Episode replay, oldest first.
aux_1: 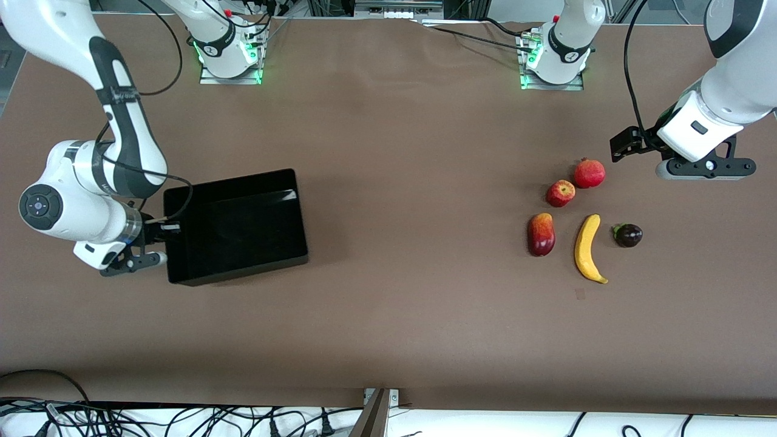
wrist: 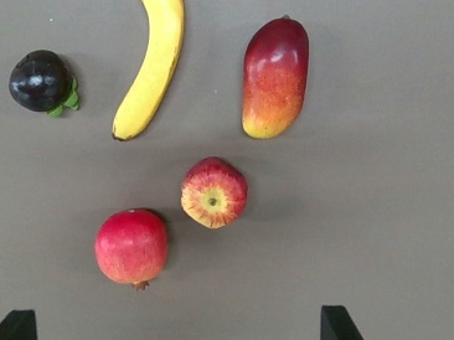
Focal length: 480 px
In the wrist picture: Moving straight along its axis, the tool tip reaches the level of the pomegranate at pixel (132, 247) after 31.3 cm.
